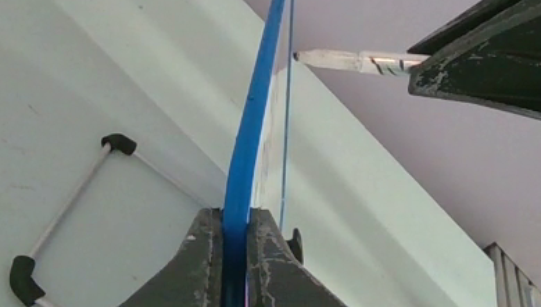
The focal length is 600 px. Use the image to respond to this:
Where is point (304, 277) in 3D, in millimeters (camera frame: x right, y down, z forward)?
(5, 20, 98)

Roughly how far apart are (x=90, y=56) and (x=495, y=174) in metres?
0.59

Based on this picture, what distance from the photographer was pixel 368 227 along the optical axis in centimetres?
63.0

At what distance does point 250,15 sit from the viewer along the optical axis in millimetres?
807

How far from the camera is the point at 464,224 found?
0.88 m

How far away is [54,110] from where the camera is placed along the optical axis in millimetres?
397

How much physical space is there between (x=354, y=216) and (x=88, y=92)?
0.31 metres

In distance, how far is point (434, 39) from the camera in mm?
273

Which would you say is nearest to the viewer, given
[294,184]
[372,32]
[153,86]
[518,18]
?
[518,18]

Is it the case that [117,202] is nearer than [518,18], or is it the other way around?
[518,18]

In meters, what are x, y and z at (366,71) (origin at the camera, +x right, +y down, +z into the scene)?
(0.043, -0.037, 0.272)

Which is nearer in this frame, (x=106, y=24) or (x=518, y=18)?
(x=518, y=18)

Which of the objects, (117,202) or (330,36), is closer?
(117,202)

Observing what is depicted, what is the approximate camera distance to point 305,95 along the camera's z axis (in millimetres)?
755

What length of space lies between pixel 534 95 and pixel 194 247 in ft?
0.67

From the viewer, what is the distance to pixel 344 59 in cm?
27.1

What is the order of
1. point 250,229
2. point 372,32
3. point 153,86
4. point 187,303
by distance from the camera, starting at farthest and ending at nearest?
1. point 372,32
2. point 153,86
3. point 250,229
4. point 187,303

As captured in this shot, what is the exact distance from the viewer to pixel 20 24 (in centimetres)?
43.0

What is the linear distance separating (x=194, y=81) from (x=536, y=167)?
19.95 inches

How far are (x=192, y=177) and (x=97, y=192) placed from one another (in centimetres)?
9.6

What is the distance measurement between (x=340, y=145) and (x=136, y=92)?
31.5cm

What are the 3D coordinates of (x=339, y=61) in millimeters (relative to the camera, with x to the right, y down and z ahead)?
(31, -41, 271)

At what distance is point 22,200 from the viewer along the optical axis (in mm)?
331
